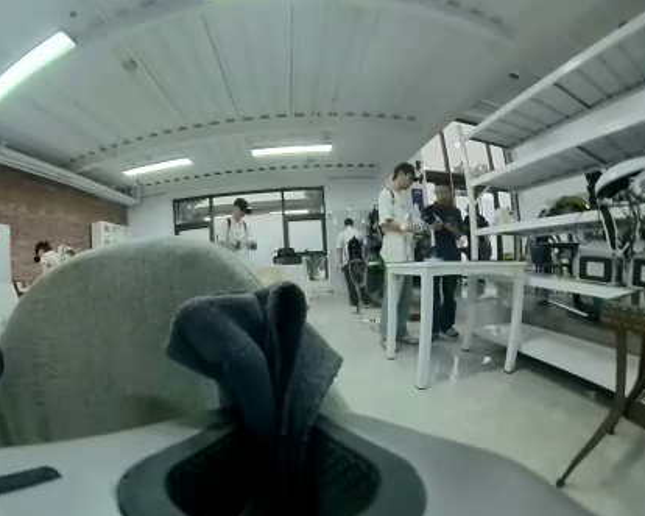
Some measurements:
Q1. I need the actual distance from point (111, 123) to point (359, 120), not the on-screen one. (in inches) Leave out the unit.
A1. 134.0

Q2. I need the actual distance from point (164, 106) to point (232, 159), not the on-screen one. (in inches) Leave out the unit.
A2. 74.2

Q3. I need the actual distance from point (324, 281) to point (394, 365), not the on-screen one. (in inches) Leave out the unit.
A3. 131.5

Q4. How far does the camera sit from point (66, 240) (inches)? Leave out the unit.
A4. 101.7

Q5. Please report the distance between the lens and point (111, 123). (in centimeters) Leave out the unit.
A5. 223.3

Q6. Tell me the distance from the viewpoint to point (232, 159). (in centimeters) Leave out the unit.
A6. 419.9

